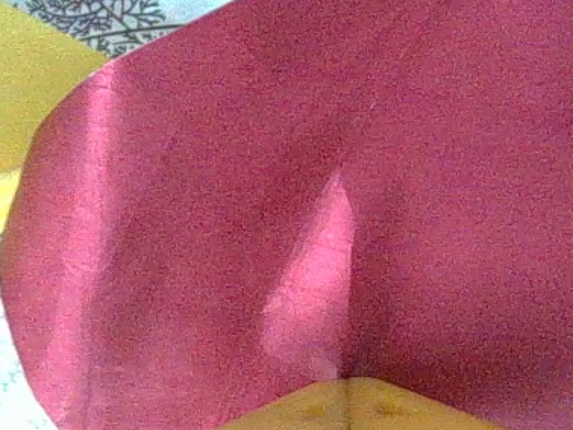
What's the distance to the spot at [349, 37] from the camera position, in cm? about 11.3 centimetres
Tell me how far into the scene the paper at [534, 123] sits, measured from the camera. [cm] about 11.0 centimetres
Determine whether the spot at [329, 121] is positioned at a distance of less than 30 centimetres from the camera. yes
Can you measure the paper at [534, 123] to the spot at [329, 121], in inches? about 1.6 inches
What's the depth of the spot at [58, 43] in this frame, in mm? about 101 millimetres
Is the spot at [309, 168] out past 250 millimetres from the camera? no
